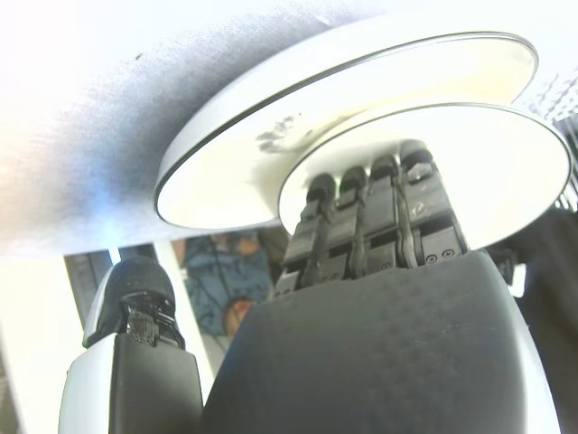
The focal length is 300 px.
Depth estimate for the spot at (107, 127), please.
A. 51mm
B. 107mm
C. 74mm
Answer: B
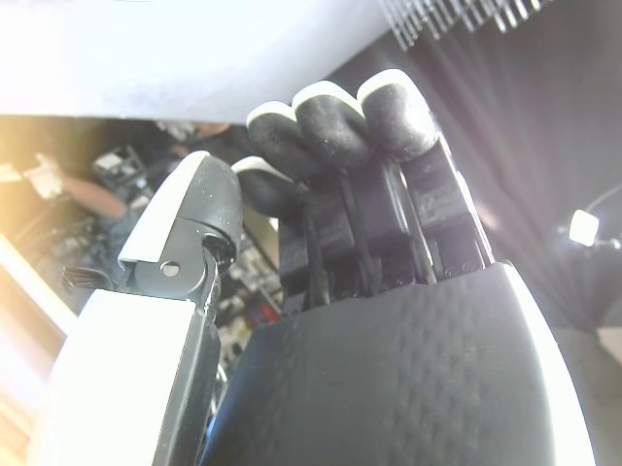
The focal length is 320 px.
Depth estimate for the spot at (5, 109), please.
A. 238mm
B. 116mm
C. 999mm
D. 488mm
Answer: A
